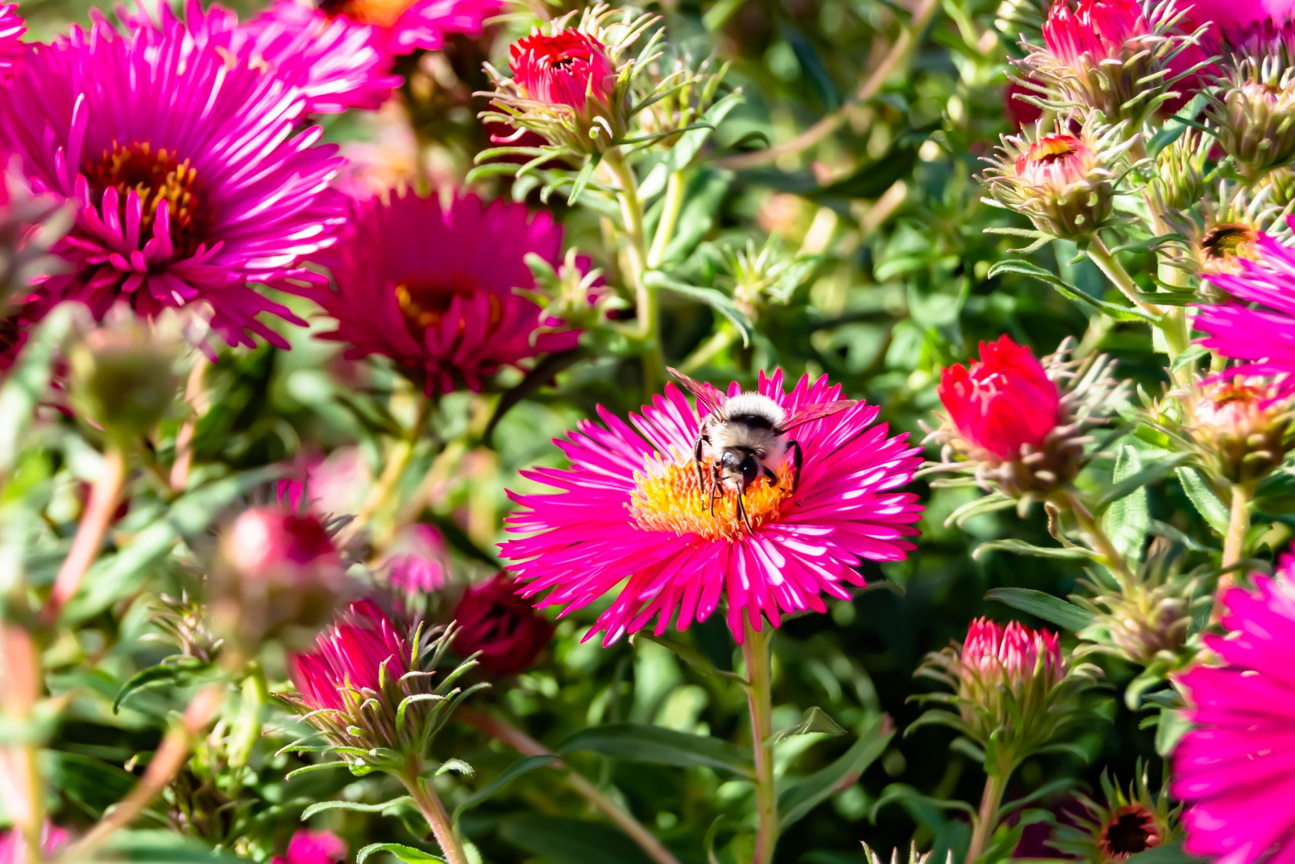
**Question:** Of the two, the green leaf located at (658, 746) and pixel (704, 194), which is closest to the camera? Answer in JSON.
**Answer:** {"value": "green leaf located at (658, 746)"}

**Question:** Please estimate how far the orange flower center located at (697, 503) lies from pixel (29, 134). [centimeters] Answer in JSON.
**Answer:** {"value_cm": 7.7}

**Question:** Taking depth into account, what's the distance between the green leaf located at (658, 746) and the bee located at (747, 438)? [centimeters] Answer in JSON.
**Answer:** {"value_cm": 3.2}

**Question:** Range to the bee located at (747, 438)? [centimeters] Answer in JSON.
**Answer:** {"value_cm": 18.4}

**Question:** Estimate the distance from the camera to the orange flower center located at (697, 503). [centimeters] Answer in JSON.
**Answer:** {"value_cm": 18.8}

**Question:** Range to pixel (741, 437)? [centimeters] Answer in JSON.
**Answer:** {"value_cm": 18.4}

